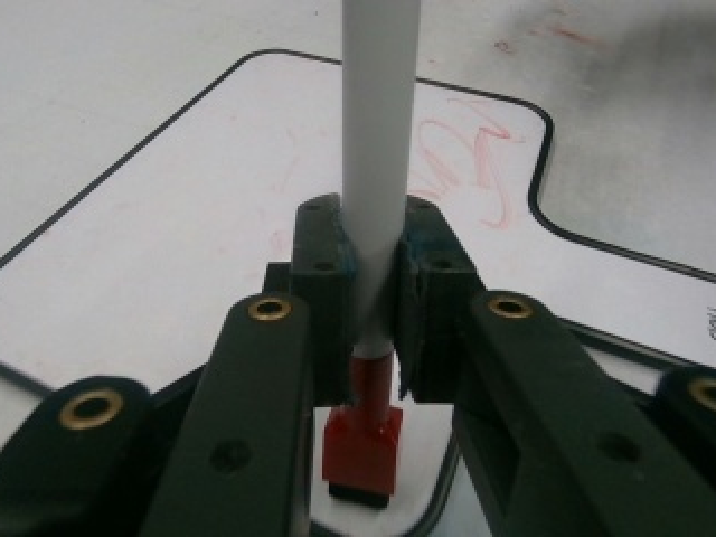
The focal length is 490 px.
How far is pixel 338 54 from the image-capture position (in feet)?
0.892

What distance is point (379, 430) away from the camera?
0.097 metres

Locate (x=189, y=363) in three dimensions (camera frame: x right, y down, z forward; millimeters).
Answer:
(-49, 28, 139)

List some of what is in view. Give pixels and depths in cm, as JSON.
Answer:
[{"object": "white marker", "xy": [377, 168], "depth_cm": 8.3}]

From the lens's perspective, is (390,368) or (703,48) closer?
(390,368)

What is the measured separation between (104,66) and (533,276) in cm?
24.6

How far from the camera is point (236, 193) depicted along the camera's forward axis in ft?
0.615

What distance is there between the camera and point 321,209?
0.333 feet

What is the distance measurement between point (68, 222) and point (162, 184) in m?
0.037

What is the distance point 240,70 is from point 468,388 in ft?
0.746

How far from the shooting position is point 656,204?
0.195m

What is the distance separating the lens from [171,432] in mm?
63

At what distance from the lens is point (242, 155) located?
20.3 centimetres

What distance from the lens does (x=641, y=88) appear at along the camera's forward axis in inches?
10.03

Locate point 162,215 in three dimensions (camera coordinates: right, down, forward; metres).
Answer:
(-0.073, -0.020, 0.179)

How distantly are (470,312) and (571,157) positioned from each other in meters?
0.168

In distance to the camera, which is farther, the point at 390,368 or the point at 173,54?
the point at 173,54

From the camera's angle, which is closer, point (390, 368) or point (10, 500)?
point (10, 500)
